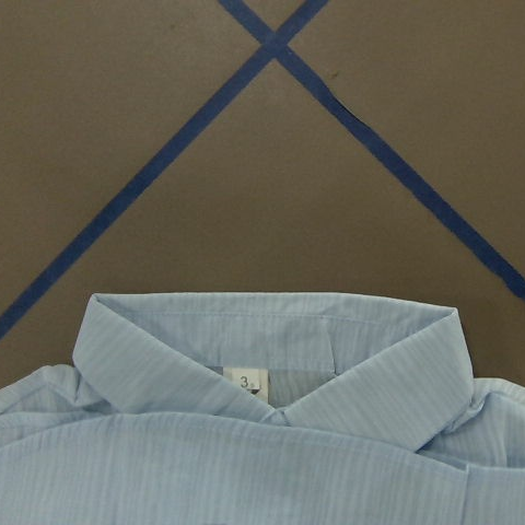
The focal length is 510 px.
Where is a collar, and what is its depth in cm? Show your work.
Location: (394, 354)
Endpoints: (80, 331), (472, 383)
Apparent size = √((472 - 80)² + (383 - 331)²) = 395 px
True size ≈ 19.0 cm
Depth = focal length · true size / apparent size = 510 · 19.0 / 395 = 24.5 cm
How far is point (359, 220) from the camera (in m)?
0.277
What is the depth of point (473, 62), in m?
0.275
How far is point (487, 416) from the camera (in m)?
0.242
